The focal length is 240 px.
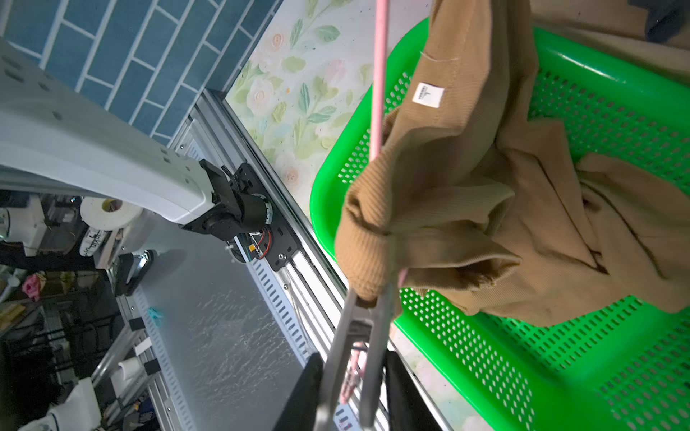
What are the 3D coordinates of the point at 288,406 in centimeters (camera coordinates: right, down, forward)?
(-1.7, 4.8, 6.8)

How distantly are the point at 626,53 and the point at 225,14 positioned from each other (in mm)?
575

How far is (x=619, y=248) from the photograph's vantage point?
0.21 metres

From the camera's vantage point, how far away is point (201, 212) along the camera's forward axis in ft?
0.99

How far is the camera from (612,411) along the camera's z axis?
0.22m

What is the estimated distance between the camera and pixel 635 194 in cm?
22.0

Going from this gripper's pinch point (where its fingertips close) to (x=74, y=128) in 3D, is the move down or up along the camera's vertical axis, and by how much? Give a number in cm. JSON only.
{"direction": "up", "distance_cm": 11.4}

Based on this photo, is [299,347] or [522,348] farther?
[299,347]

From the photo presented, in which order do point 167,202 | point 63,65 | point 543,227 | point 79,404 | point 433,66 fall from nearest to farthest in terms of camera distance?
1. point 433,66
2. point 543,227
3. point 167,202
4. point 63,65
5. point 79,404

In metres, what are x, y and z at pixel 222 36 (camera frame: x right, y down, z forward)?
(-0.244, -0.339, 0.473)

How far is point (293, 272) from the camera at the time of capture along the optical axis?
41.4 cm

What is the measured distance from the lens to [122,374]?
1.953ft

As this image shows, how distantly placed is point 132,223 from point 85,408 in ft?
1.51

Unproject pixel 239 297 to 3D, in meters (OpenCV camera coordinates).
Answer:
(-0.206, 0.133, 0.464)

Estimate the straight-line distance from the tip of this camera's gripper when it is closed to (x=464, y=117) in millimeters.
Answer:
136

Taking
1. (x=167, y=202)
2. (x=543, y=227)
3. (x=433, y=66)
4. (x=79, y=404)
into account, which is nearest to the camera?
(x=433, y=66)

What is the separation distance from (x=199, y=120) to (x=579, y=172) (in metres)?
0.64

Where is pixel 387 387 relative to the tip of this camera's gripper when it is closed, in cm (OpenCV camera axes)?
(1.3, 0.1, -1.4)

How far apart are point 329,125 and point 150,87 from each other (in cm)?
36.5

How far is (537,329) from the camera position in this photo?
268mm

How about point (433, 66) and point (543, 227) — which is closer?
point (433, 66)

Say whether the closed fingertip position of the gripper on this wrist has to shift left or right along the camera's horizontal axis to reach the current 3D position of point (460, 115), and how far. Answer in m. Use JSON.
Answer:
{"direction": "right", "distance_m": 0.065}

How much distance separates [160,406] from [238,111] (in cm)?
63.9

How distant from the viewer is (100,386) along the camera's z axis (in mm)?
641

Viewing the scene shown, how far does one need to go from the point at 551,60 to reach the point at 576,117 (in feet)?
0.19

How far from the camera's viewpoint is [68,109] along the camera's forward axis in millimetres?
169

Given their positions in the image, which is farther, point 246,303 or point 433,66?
point 246,303
